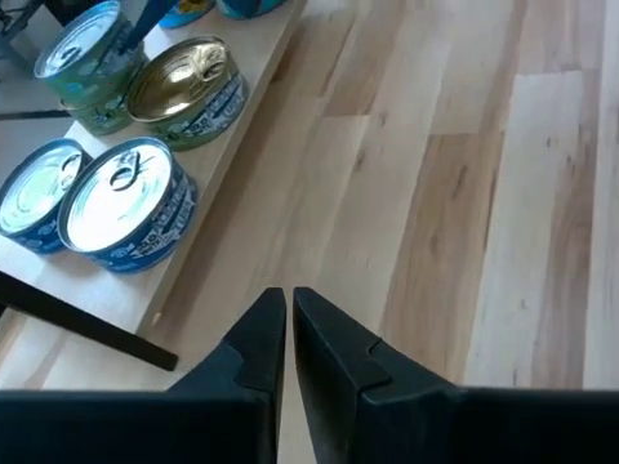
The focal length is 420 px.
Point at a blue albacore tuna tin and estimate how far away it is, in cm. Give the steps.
Pixel: (127, 210)
Edge pixels: (93, 260), (169, 150)
Apparent size = √((169 − 93)² + (260 − 150)²) = 134 px
True size ≈ 7.9 cm
Depth = focal length × true size ÷ apparent size = 420 × 7.9 ÷ 134 = 24.8 cm
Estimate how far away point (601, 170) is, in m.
0.214
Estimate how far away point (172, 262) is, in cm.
25.2
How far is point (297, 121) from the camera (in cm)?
33.3
